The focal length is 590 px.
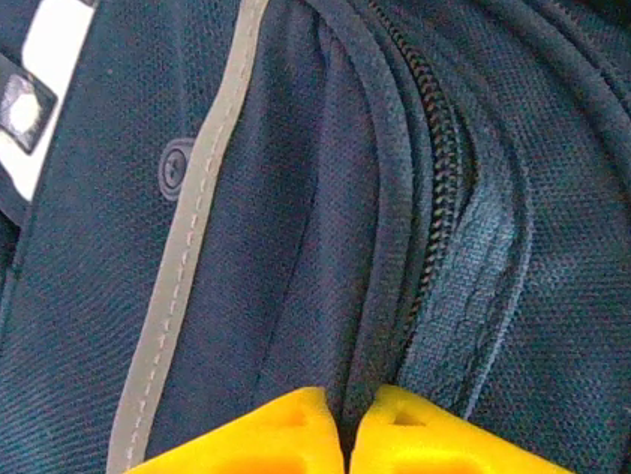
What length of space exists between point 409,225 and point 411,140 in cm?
1.4

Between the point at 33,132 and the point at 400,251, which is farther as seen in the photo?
the point at 33,132

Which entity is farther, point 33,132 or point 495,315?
point 33,132

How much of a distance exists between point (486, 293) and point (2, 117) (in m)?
0.207

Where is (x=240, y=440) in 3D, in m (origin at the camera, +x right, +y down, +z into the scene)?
(-0.009, 0.025, 0.074)

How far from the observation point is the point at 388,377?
0.089 m

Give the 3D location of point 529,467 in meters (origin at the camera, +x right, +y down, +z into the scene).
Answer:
(0.024, 0.026, 0.066)

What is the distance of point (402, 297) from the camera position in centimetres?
8.9

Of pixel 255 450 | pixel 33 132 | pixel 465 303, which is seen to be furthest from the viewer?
pixel 33 132

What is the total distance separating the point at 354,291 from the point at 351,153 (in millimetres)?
23

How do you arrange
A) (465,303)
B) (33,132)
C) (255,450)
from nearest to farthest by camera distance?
(255,450) < (465,303) < (33,132)

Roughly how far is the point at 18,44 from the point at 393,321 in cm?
21.0

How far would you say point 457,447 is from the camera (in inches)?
2.79

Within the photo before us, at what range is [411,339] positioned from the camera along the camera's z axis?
91 millimetres

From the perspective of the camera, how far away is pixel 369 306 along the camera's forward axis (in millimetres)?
86

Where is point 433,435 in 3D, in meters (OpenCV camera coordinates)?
(0.015, 0.024, 0.074)

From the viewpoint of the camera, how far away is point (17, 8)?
230 millimetres

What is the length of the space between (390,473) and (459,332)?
0.111 feet

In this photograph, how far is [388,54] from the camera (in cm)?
9.9

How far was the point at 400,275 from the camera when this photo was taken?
0.087m

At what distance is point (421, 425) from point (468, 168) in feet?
0.141

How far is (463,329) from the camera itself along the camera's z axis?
96 mm
